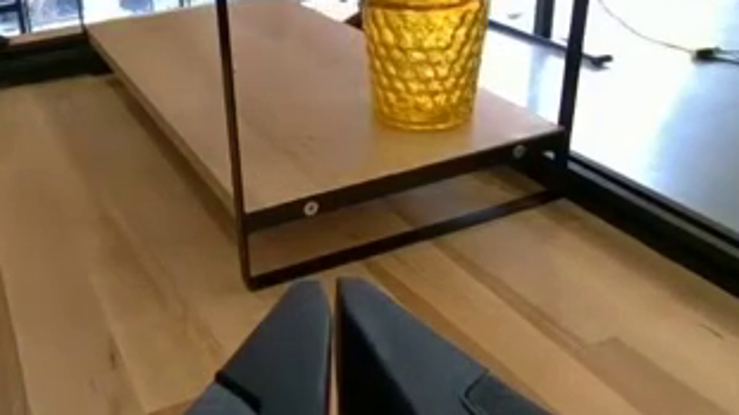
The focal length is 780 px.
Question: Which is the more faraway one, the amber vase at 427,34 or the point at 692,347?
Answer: the amber vase at 427,34

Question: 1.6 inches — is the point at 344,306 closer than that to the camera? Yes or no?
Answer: no

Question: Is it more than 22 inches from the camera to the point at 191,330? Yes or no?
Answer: no

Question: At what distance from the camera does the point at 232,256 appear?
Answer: 16.7 inches

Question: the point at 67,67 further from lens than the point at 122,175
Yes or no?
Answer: yes

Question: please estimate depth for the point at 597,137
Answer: 105.1 inches

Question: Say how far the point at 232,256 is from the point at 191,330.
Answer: 2.6 inches

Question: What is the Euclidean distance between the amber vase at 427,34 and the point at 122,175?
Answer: 9.0 inches

